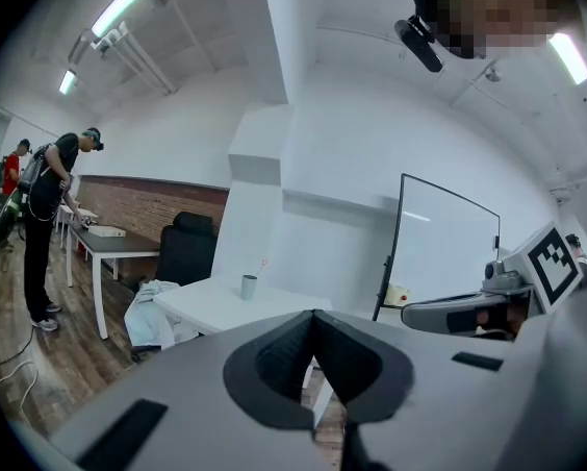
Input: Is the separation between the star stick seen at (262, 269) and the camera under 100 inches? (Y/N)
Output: Y.
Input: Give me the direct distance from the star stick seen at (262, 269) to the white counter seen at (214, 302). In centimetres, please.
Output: 48.7 centimetres.
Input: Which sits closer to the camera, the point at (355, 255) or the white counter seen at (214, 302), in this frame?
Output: The white counter seen at (214, 302).
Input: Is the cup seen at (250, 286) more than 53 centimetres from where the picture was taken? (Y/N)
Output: Y.
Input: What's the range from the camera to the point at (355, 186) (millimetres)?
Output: 1077 millimetres.
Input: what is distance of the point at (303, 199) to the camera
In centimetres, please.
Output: 128.1 centimetres.
